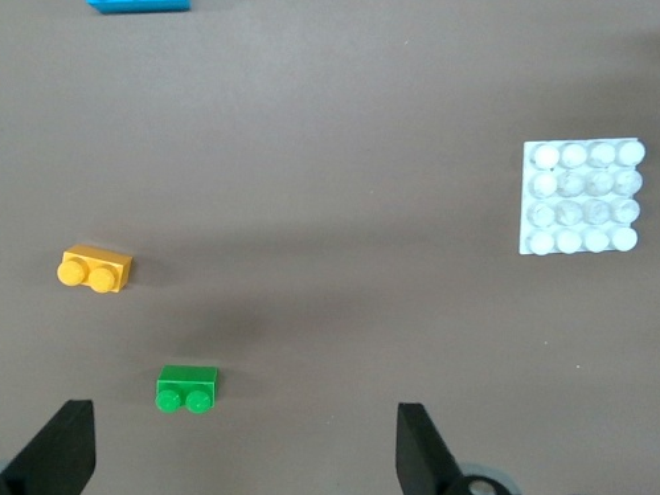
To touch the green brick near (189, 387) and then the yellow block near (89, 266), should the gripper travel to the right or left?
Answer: left
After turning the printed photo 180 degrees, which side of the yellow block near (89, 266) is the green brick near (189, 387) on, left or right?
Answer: left
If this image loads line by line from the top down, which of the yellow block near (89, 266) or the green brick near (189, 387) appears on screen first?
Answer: the yellow block
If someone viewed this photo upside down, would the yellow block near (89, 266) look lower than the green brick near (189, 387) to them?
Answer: yes
